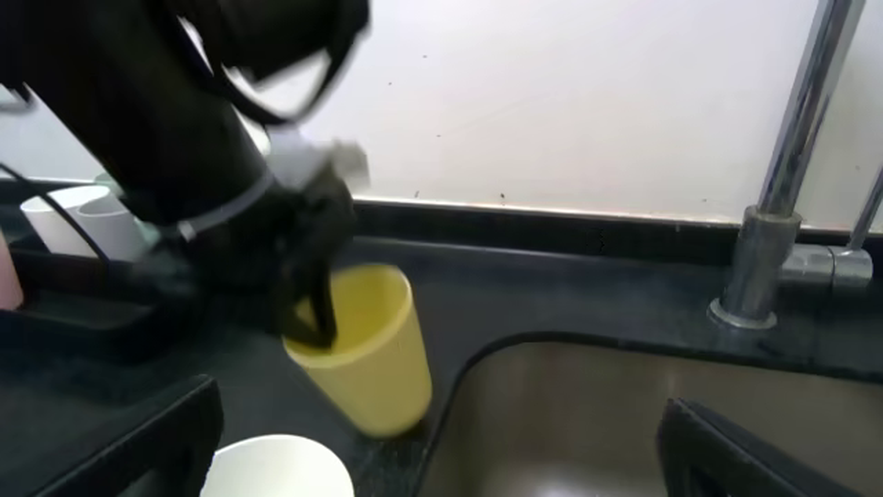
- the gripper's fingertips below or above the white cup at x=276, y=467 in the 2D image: Above.
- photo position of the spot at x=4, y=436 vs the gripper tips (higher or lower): Lower.
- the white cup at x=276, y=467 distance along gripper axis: 66 mm.
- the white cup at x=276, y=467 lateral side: Left.
